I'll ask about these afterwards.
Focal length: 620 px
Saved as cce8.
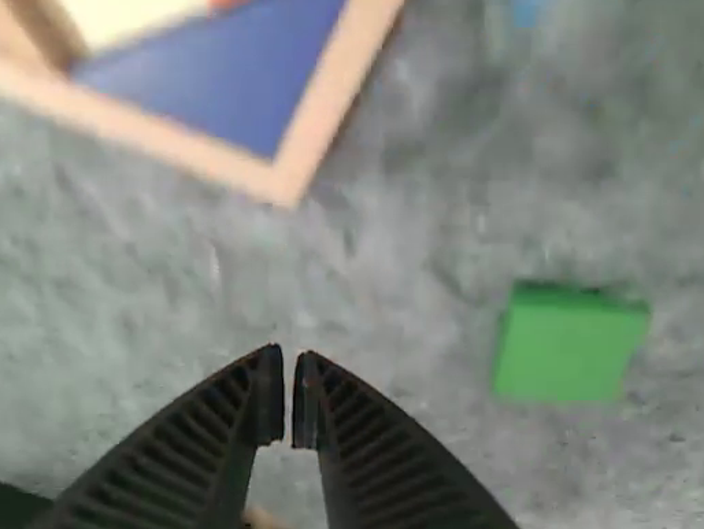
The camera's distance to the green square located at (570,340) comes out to 174 mm.
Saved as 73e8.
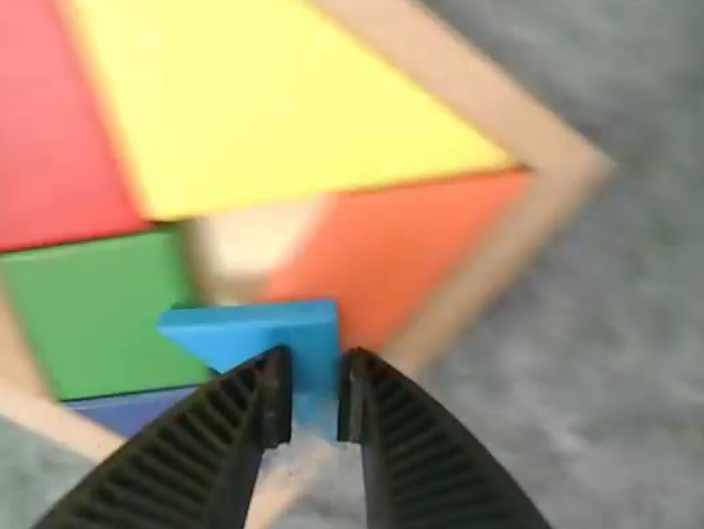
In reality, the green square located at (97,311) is 36 mm wide.
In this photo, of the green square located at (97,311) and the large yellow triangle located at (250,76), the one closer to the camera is the large yellow triangle.
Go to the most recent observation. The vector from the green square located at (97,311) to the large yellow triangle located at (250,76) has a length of 58 mm.
